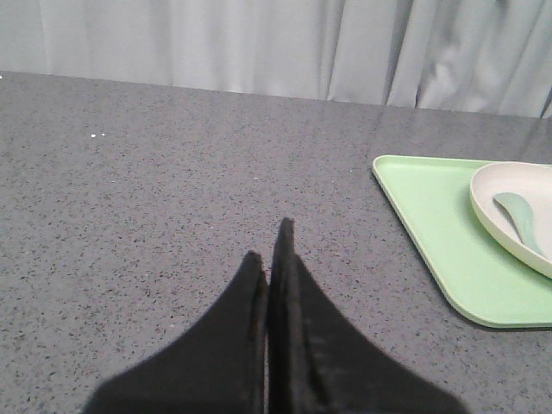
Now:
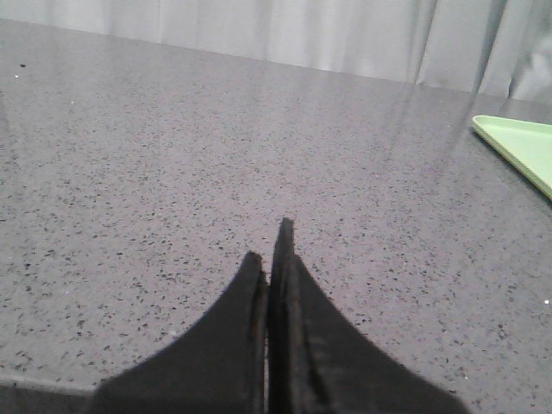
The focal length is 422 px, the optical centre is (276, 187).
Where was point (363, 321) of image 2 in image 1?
out of view
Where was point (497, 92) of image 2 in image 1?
[404, 103]
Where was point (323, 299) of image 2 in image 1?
on the gripper
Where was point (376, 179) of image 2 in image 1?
hidden
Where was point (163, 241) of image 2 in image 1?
out of view
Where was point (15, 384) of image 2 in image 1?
out of view
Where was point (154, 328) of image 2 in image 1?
out of view
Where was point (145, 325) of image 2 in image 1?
out of view
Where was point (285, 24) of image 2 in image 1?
[187, 48]
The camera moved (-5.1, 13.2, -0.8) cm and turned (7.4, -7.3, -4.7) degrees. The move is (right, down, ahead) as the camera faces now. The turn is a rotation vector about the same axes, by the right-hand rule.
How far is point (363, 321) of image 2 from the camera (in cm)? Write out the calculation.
Match in image 1: out of view, so can't triangulate
Estimated depth ≈ 20.7 cm
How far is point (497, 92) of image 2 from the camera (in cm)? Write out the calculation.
Match in image 1: (404, 103)
Lens distortion: small
Corrected for the turn = (404, 103) rotated by (-7.4, 7.3, 4.7) degrees = (467, 169)
Parallax in y = 169 − 92 = 77 px
Pixels from centre = 169 − 187 = -18 px
Depth = (focal length × move down − pixels from centre × move ahead) ÷ parallax = (422 × 13.2 − (-18) × (-0.8)) ÷ 77 = (5570.4 − 14.4) ÷ 77 = 5556 ÷ 77 = 72.2 cm
